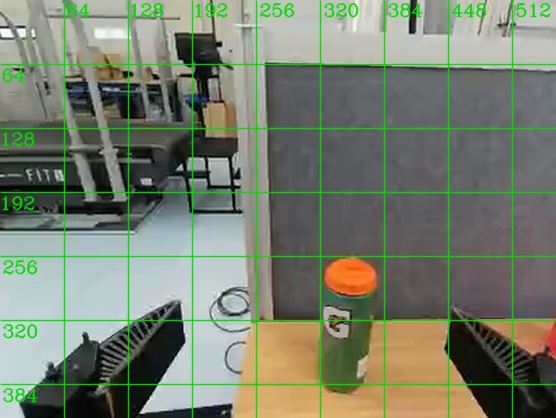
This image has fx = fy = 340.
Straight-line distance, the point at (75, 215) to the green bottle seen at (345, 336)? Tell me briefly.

Looks like 112.7 inches.

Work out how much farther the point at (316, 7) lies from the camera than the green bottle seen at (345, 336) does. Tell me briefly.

Depth difference is 176.5 inches.

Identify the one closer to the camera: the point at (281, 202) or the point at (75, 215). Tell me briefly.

It's the point at (281, 202).

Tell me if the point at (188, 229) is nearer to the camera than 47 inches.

No.

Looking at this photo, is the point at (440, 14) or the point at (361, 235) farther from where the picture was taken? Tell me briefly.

The point at (440, 14), it's more distant.

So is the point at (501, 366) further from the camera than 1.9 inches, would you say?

Yes.

